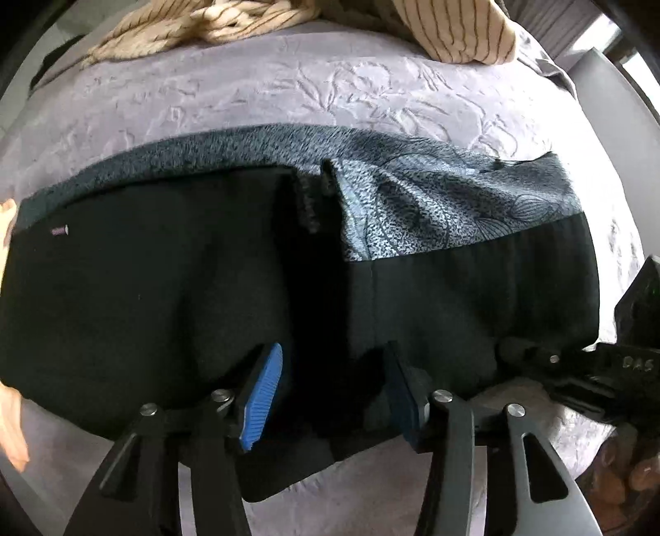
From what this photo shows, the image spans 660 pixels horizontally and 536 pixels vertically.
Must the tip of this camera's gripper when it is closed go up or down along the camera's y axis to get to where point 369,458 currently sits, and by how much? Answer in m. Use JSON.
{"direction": "down", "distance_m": 0.068}

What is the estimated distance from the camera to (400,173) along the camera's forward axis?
143 mm

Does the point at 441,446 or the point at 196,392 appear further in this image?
the point at 196,392

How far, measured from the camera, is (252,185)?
0.13m

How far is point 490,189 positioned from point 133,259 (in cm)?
22.9

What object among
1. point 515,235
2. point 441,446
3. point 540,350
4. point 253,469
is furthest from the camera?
point 515,235

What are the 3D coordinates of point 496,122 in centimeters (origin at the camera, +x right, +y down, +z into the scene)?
(16.8, -16.1, 18.1)

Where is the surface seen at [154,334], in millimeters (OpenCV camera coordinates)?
(-95, 29, 110)

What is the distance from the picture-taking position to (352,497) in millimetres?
113

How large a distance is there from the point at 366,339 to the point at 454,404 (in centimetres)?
5.5

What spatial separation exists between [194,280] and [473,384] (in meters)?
0.17

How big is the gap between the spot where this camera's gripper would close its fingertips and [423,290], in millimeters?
58

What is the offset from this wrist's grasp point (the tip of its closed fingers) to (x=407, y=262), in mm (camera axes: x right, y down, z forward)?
(41, -45, 3)

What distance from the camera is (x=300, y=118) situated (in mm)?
162

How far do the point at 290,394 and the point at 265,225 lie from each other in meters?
0.09

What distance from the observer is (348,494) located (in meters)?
0.11

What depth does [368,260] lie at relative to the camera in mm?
124

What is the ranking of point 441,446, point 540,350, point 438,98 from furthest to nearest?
1. point 438,98
2. point 540,350
3. point 441,446

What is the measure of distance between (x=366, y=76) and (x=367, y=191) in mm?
153

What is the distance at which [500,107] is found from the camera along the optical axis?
193mm

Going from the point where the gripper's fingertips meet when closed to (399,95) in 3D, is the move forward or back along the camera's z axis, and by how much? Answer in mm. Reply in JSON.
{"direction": "forward", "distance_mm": 48}

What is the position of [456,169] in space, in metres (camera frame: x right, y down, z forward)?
(0.090, -0.081, 0.156)

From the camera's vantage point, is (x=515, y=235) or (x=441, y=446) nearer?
(x=441, y=446)

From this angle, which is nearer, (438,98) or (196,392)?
(196,392)

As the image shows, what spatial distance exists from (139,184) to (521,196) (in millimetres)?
261

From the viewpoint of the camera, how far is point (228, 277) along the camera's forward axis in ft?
0.39

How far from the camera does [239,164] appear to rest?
13.0cm
